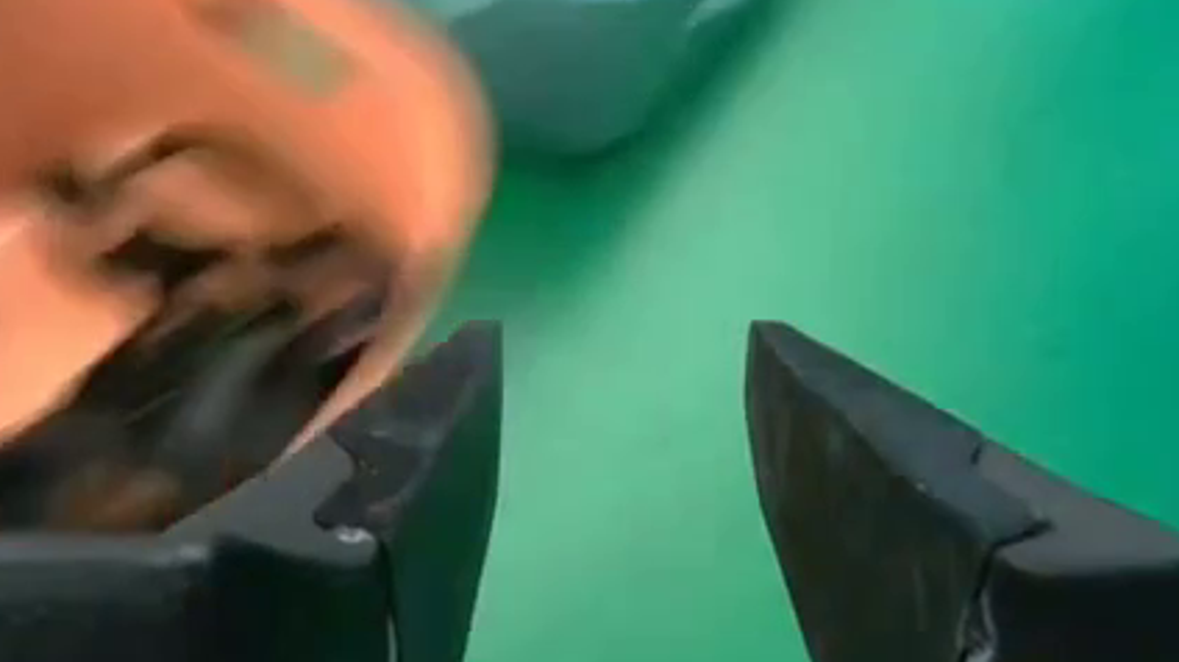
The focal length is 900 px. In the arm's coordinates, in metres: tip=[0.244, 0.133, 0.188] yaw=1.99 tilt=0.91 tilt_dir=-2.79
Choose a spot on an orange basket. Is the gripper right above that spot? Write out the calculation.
Orange basket: at (45, 15)
Going straight down, the gripper lands at: (520, 608)
Offset right in the image ≈ -0.161 m
Offset up in the image ≈ 0.164 m
Image right, in the arm's axes = (cos(yaw), sin(yaw)) = (cos(1.99), sin(1.99)) = (-0.407, 0.913)
Image up, in the arm's axes = (-sin(yaw), cos(yaw)) = (-0.913, -0.407)
Move = offset right × image right + offset up × image up = -0.161 × (-0.407, 0.913) + 0.164 × (-0.913, -0.407) = (-0.084, -0.214) m
New position = tip + move = (0.244, 0.133) + (-0.084, -0.214) = (0.160, -0.081) m
Distance to move = √((-0.084)² + (-0.214)²) = 0.230 m
Lined up (within 0.02 m)? 0.230 ≥ 0.02, so no
